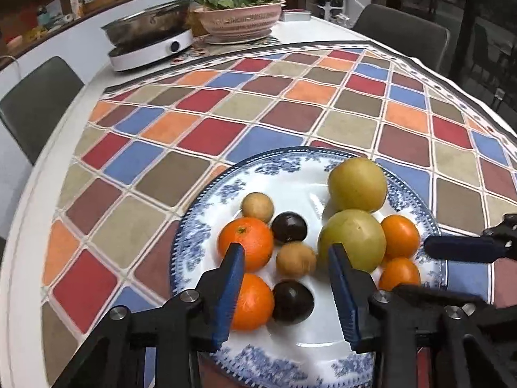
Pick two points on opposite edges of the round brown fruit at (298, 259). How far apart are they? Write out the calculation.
Physical size ≈ 2.7 cm
Edge pixels: (275, 259), (315, 259)
Size in pixels = 315 - 275 = 40 px
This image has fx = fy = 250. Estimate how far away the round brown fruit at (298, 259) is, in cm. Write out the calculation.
Depth = focal length * physical size / size in pixels = 250 * 2.7 / 40 = 16.9 cm
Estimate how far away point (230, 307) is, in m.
0.089
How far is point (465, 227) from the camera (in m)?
0.197
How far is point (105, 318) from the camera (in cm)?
5.9
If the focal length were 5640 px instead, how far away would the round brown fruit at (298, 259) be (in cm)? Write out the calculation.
Depth = focal length * physical size / size in pixels = 5640 * 2.7 / 40 = 380.7 cm
